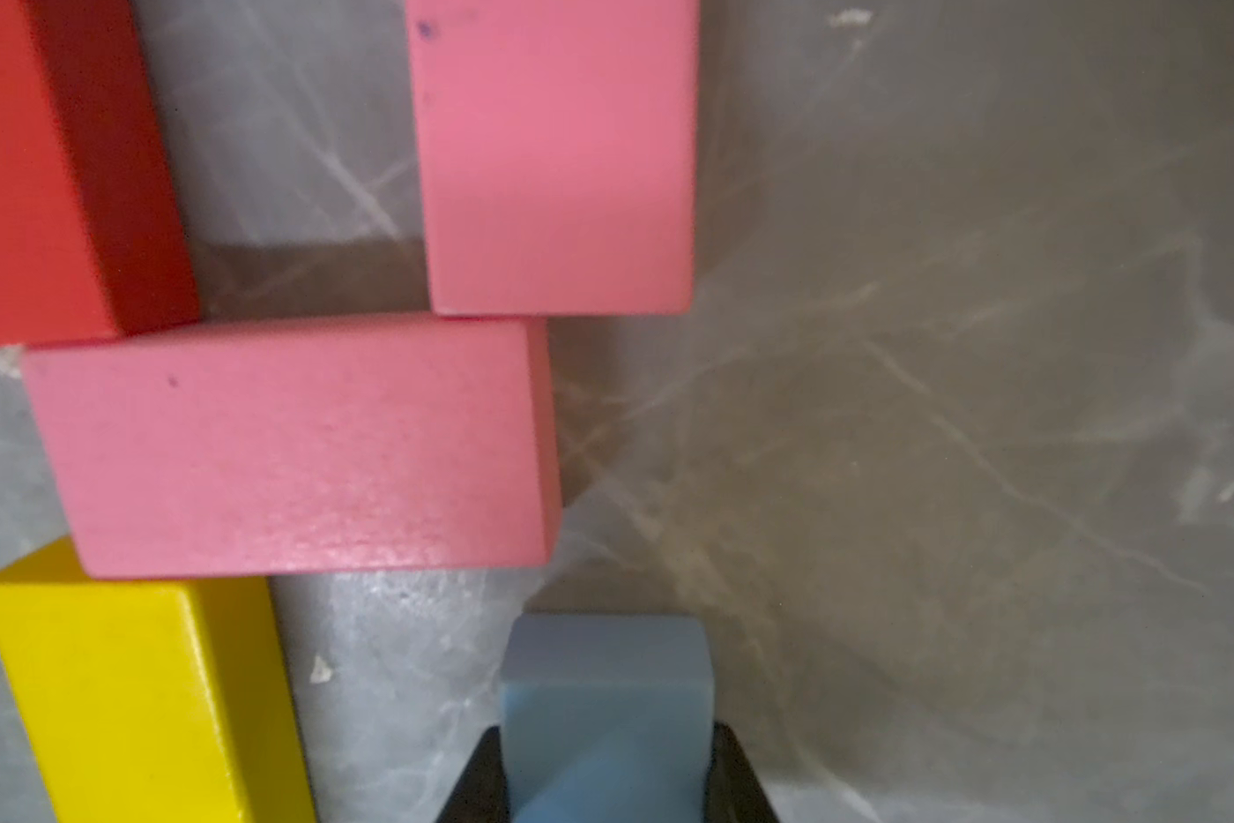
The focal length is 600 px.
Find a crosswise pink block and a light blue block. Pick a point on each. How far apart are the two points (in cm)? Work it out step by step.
Crosswise pink block: at (292, 446), depth ≈ 7.2 cm
Light blue block: at (605, 692), depth ≈ 7.7 cm
Offset in the image plane ≈ 4.8 cm
Depth offset = 7.7 - 7.2 = 0.5 cm
Total distance = √(offset in the image plane² + depth offset²) = √(4.8² + 0.5²) = 4.8 cm
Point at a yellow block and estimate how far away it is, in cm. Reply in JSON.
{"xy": [152, 759], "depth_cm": 8.6}
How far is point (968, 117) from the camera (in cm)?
7.1
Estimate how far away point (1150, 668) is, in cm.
8.9
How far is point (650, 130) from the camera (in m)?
0.060
